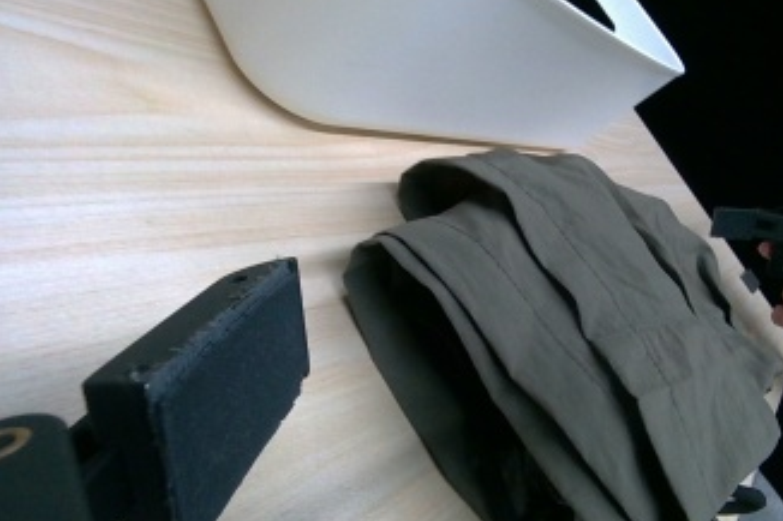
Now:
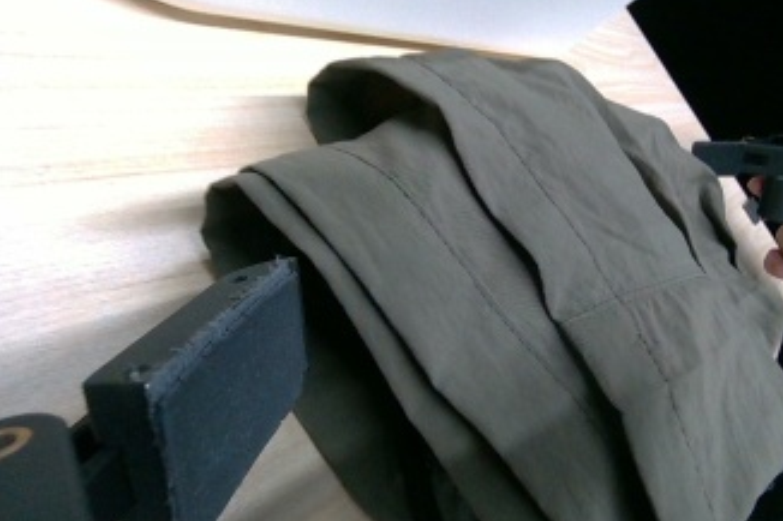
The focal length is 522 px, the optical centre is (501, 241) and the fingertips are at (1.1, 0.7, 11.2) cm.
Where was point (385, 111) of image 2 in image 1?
[456, 195]
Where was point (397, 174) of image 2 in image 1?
[480, 237]
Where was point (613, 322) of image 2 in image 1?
[629, 343]
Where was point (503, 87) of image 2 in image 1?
[543, 178]
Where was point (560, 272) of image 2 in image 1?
[591, 307]
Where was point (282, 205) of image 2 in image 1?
[410, 257]
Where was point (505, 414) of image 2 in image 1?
[558, 397]
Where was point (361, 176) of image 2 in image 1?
[457, 239]
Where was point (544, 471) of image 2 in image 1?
[586, 435]
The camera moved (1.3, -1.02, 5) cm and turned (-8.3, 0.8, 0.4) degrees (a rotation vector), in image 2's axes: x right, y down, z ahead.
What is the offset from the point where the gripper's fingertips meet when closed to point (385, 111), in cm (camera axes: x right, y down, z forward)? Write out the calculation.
Match in image 1: (456, 195)
Lens distortion: small
Without the rotation = (456, 195) rotated by (8.3, -0.8, -0.4) degrees = (447, 117)
Parallax in x = 447 - 385 = 62 px
Pixels from centre = 447 - 501 = -54 px
Depth = (focal length * move right - pixels from centre * move ahead) / parallax = (522 * 1.3 - (-54) * 5) / 62 = (678.6 - (-270)) / 62 = 948.6 / 62 = 15.3 cm
Right of the camera = (x - centre x) * depth / focal length = (385 - 501) * 15.3 / 522 = -3.4 cm
Down from the camera = (y - centre y) * depth / focal length = (111 - 241) * 15.3 / 522 = -3.8 cm
From the fingertips = (right, down, depth) - fingertips = (-3.4, -3.8, 15.3) - (1.1, 0.7, 11.2) = (-4.5, -4.5, 4.1) cm
Would closing now pinch that exact spot? no
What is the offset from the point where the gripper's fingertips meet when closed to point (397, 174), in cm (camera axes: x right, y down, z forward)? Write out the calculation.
Match in image 1: (480, 237)
Lens distortion: small
Without the rotation = (480, 237) rotated by (8.3, -0.8, -0.4) degrees = (472, 161)
Parallax in x = 472 - 397 = 75 px
Pixels from centre = 472 - 501 = -29 px
Depth = (focal length * move right - pixels from centre * move ahead) / parallax = (522 * 1.3 - (-29) * 5) / 75 = (678.6 - (-145)) / 75 = 823.6 / 75 = 11.0 cm
Right of the camera = (x - centre x) * depth / focal length = (397 - 501) * 11.0 / 522 = -2.2 cm
Down from the camera = (y - centre y) * depth / focal length = (174 - 241) * 11.0 / 522 = -1.4 cm
From the fingertips = (right, down, depth) - fingertips = (-2.2, -1.4, 11.0) - (1.1, 0.7, 11.2) = (-3.3, -2.1, -0.2) cm
Would closing now pinch that exact spot? no
